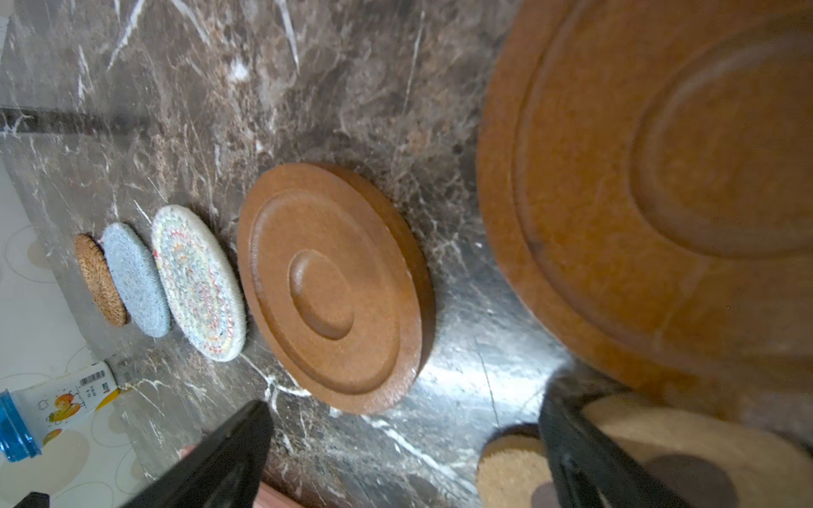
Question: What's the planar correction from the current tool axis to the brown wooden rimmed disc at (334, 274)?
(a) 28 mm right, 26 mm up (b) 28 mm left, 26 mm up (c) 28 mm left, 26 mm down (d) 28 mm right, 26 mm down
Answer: b

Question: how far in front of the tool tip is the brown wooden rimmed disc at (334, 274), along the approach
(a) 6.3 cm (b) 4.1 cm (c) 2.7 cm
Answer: b

